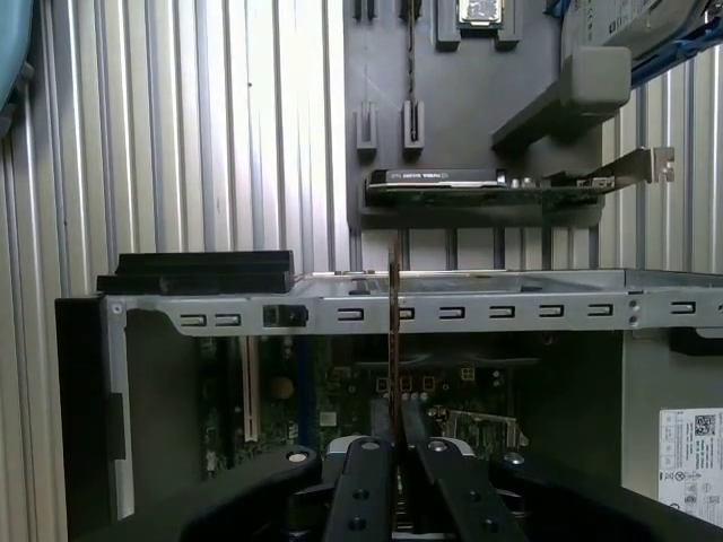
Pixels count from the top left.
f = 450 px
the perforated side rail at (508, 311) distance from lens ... 7.7 inches
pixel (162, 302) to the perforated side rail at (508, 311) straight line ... 6.0 inches
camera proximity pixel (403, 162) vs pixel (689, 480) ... Pixel (689, 480)
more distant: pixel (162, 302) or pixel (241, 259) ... Pixel (241, 259)
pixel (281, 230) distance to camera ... 14.2 inches
